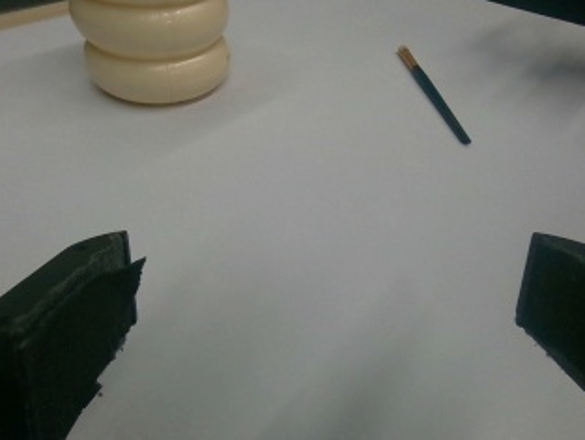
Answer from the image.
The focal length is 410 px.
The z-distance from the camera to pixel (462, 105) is 329 mm.
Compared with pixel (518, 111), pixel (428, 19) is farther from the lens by 133 mm.
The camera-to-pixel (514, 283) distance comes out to 205 mm.
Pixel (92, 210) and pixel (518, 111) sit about 324 mm from each other.
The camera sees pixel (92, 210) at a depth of 213 mm.
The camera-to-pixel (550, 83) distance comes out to 373 mm.
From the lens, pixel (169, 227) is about 210 mm away.
